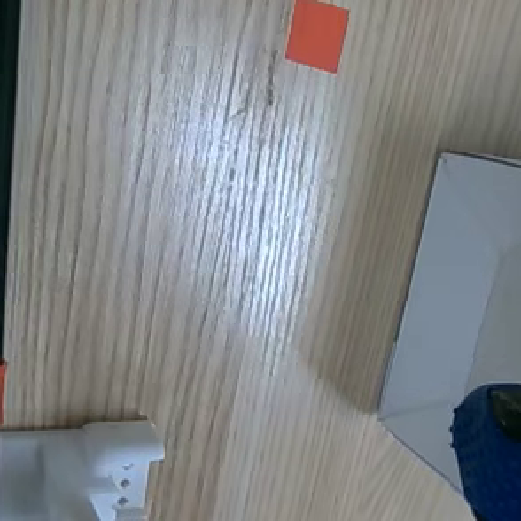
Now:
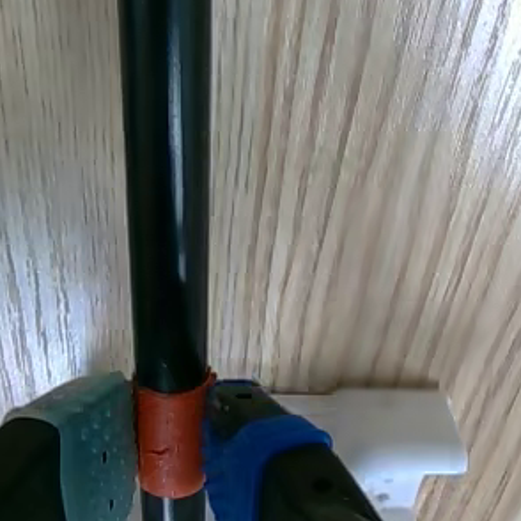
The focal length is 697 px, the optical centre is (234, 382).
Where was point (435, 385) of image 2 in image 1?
[144, 417]
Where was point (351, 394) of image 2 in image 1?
[93, 425]
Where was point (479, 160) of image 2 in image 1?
[147, 282]
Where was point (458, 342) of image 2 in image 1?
[154, 389]
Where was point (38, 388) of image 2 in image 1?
out of view
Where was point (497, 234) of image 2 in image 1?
[164, 322]
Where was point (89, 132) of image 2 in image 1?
out of view
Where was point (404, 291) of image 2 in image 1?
[118, 358]
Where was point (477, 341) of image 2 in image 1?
[165, 387]
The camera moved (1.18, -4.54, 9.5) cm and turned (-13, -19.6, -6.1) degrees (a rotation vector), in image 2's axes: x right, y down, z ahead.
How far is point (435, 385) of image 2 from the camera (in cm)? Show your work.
Match in image 1: (144, 417)
Lens distortion: small
Corrected for the turn = (144, 417) rotated by (13, 19.6, 6.1) degrees = (392, 259)
Disparity in y = 259 − 385 = -126 px
Pixels from centre = 259 − 382 = -123 px
Depth = (focal length × move down − pixels from centre × move ahead) / disparity = (697 × (-4.54) − (-123) × 9.5) / (-126) = (-3164.38 − (-1168.5)) / (-126) = -1995.88 / (-126) = 15.8 cm
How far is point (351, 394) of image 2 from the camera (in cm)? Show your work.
Match in image 1: (93, 425)
Lens distortion: small
Corrected for the turn = (93, 425) rotated by (13, 19.6, 6.1) degrees = (339, 262)
Disparity in y = 262 − 394 = -132 px
Pixels from centre = 262 − 382 = -120 px
Depth = (focal length × move down − pixels from centre × move ahead) / disparity = (697 × (-4.54) − (-120) × 9.5) / (-132) = (-3164.38 − (-1140)) / (-132) = -2024.38 / (-132) = 15.3 cm
